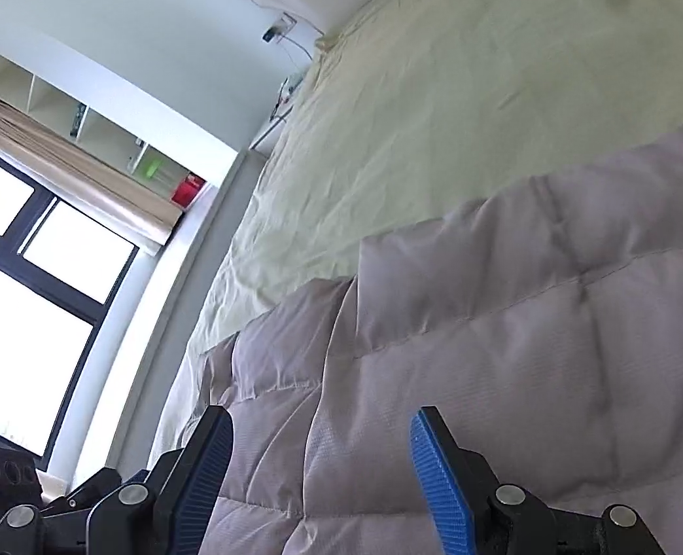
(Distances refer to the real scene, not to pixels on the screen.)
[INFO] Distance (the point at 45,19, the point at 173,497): 7.5 ft.
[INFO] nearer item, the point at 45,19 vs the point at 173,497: The point at 173,497.
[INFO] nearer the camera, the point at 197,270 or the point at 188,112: The point at 197,270.
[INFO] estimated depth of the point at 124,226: 6.9 ft.
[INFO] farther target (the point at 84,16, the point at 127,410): The point at 84,16.
